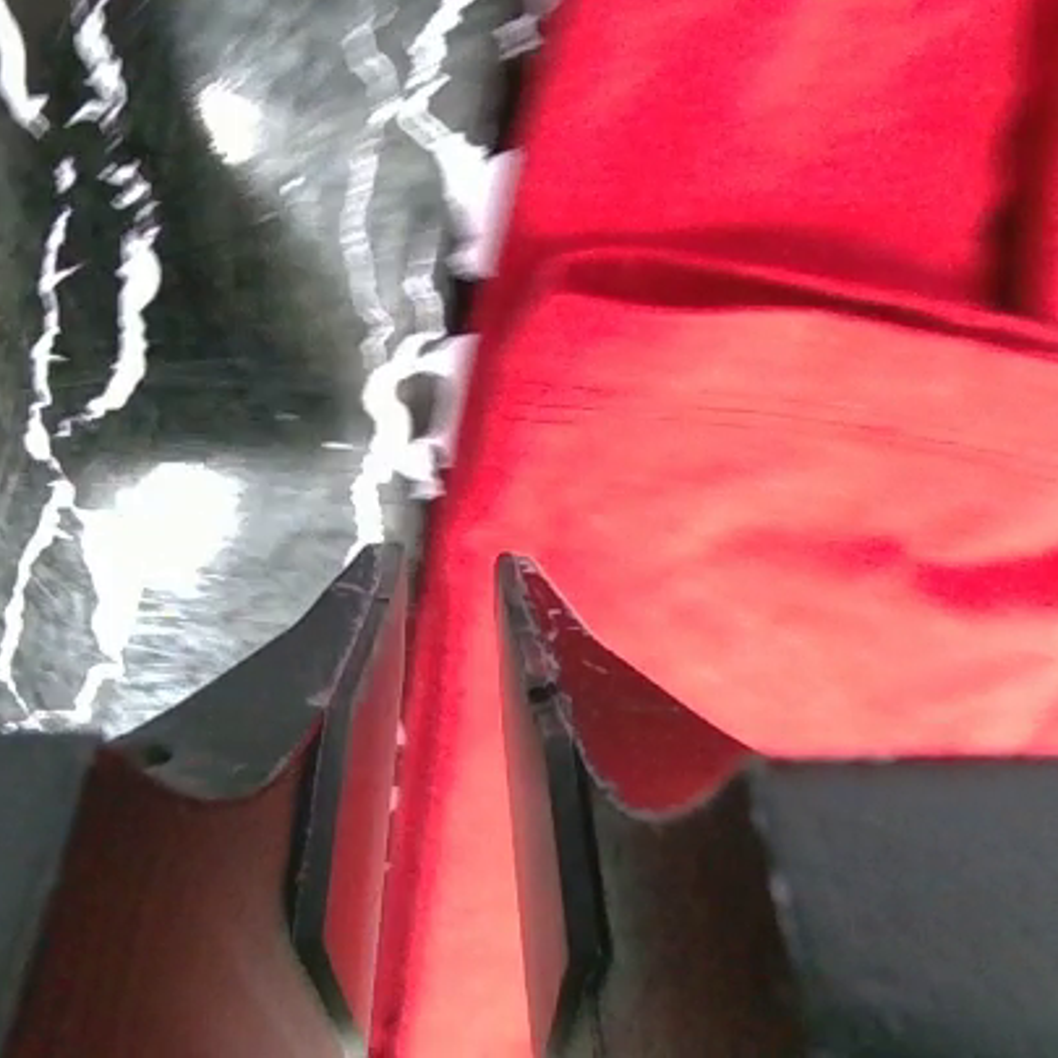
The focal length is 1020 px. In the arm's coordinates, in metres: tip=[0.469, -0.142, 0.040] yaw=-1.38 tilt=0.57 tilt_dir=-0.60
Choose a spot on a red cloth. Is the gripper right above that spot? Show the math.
Red cloth: pixel (884, 288)
Where the gripper would land: (387, 493)
Error right in the image ≈ 0.084 m
Error up in the image ≈ 0.032 m
Image right, in the arm's axes = (cos(yaw), sin(yaw)) = (cos(-1.38), sin(-1.38)) = (0.190, -0.982)
Image up, in the arm's axes = (-sin(yaw), cos(yaw)) = (0.982, 0.190)
Move = error right × image right + error up × image up = 0.084 × (0.190, -0.982) + 0.032 × (0.982, 0.190) = (0.047, -0.076) m
Target = tip + move = (0.469, -0.142) + (0.047, -0.076) = (0.516, -0.218) m
Length of the move = √(0.047² + (-0.076)²) = 0.089 m
Lined up (within 0.02 m)? 0.089 ≥ 0.02, so no
